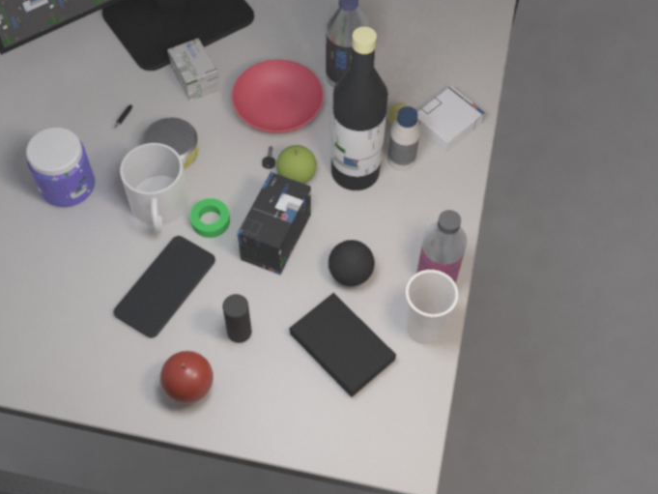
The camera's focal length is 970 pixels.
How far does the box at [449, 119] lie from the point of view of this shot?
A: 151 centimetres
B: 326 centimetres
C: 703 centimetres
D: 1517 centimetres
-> A
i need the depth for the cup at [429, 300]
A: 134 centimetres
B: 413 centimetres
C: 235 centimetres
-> A
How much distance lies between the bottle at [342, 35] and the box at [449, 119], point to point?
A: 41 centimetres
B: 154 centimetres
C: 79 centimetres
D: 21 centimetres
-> D
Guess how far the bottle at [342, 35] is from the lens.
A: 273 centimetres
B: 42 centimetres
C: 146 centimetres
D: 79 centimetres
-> C
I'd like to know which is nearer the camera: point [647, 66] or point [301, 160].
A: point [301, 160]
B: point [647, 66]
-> A
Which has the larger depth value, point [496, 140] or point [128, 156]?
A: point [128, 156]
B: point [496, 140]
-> B
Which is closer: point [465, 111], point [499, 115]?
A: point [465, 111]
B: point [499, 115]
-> A
